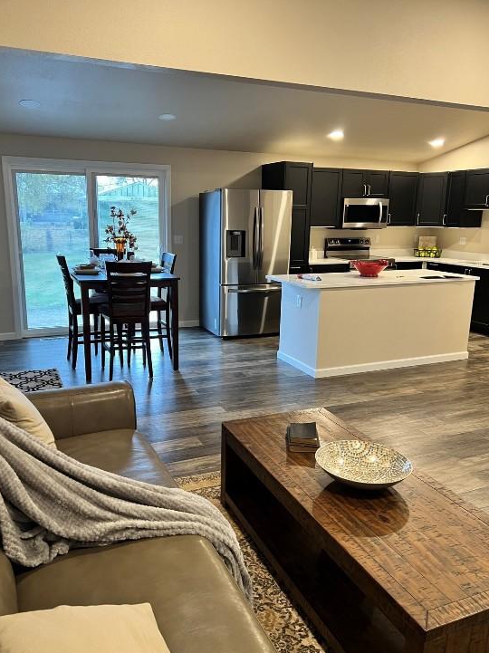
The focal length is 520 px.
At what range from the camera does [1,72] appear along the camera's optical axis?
4197 mm

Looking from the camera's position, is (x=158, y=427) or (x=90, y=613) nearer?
(x=90, y=613)

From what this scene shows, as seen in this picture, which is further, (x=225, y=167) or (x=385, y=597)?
(x=225, y=167)

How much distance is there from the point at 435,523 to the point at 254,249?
4598 mm

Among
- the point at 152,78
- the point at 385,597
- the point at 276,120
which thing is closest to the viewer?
the point at 385,597

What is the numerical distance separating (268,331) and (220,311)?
673 millimetres

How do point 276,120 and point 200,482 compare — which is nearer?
point 200,482

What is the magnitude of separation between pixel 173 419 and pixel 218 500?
1138 millimetres

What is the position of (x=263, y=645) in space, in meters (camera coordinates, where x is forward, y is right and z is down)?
(1.17, 0.04, 0.73)

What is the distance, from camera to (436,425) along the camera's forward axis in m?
3.63

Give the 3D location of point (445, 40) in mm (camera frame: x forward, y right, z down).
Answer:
(3127, 1214, -1723)

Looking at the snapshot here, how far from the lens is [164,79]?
14.9 ft

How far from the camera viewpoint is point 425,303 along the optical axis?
16.7 ft

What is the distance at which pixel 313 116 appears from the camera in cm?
568

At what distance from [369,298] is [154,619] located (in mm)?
3980

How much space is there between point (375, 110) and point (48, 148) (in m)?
3.65

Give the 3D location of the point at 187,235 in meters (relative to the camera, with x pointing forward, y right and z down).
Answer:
(6.51, -0.71, -1.15)

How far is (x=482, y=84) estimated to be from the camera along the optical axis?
10.8 ft

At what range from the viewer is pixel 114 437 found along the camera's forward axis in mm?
2228

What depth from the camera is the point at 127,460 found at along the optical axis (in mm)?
2021

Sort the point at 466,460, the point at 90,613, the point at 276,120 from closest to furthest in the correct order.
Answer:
the point at 90,613 → the point at 466,460 → the point at 276,120

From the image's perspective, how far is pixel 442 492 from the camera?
1.84 meters

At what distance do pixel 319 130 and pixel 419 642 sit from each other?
18.9ft
